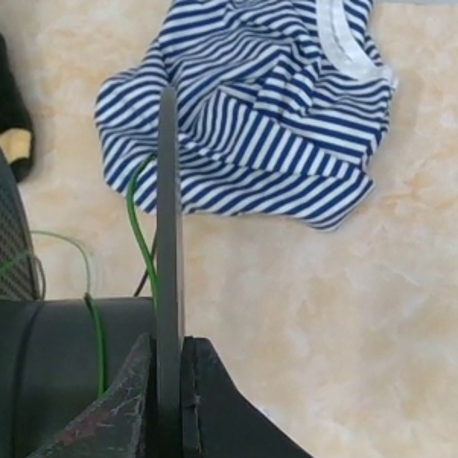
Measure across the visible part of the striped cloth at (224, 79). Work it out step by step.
Physical span ≈ 20.0 cm
Endpoints: (133, 68), (389, 100)
Span in the image = √((389 - 133)² + (100 - 68)²) = 258 px
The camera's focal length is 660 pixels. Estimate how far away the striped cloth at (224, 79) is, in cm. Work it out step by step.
Distance = focal length · physical span / span in the image = 660 · 20.0 / 258 = 51.2 cm
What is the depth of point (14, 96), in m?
0.560
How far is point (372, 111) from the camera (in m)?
0.486
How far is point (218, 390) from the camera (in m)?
0.105
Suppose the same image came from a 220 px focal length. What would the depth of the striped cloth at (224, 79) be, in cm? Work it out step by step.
Distance = focal length · physical span / span in the image = 220 · 20.0 / 258 = 17.1 cm
